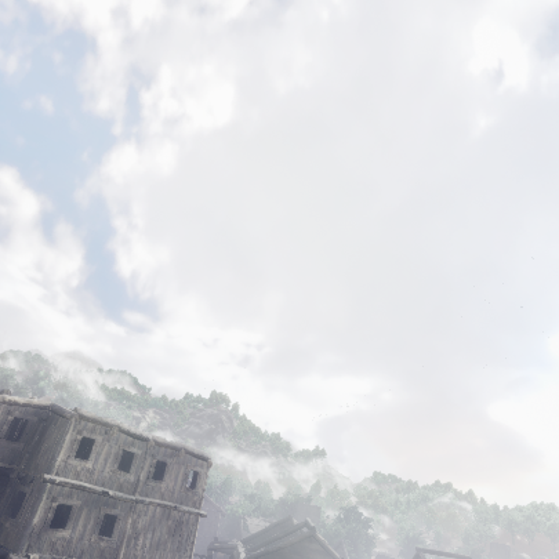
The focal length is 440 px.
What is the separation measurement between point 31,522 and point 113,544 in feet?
13.7

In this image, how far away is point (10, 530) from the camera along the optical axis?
1734 centimetres

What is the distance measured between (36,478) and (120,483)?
380 centimetres

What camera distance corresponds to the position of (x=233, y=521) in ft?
205

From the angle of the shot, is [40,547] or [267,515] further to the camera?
[267,515]

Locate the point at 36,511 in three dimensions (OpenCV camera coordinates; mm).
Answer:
(-9742, 9384, 17255)

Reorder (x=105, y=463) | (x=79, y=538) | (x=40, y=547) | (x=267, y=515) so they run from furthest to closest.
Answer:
(x=267, y=515) → (x=105, y=463) → (x=79, y=538) → (x=40, y=547)

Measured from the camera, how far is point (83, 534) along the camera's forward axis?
18622 mm

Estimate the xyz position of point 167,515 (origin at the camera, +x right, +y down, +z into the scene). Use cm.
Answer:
(-575, 1218, 2218)

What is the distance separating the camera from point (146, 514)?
69.7 feet

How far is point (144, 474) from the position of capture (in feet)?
71.0

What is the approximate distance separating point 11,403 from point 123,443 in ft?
17.5

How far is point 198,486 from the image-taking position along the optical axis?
24.1 m

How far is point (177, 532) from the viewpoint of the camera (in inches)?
883

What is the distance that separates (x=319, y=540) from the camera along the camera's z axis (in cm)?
3065

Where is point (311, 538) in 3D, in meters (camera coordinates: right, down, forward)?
(2.15, 18.42, 30.78)

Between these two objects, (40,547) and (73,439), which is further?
(73,439)

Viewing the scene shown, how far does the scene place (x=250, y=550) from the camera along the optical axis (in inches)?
1337

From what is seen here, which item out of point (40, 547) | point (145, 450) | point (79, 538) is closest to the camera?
point (40, 547)

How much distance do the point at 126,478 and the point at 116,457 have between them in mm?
1109

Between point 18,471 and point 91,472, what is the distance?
3054 millimetres

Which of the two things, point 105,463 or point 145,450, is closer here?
point 105,463

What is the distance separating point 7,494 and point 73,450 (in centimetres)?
314
